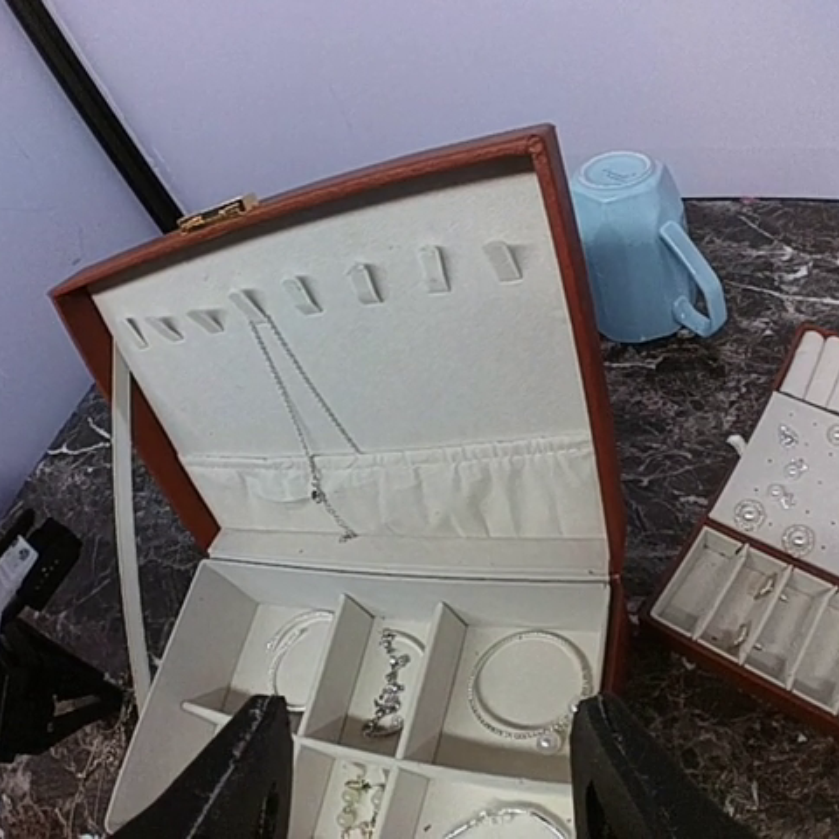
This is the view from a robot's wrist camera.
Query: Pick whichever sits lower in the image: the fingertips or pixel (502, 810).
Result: pixel (502, 810)
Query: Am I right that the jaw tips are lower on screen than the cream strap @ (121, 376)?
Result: yes
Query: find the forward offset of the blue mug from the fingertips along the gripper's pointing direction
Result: 29 centimeters
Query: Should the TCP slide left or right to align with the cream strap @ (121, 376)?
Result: left
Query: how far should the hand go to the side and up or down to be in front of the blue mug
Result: right 13 centimeters / up 2 centimeters
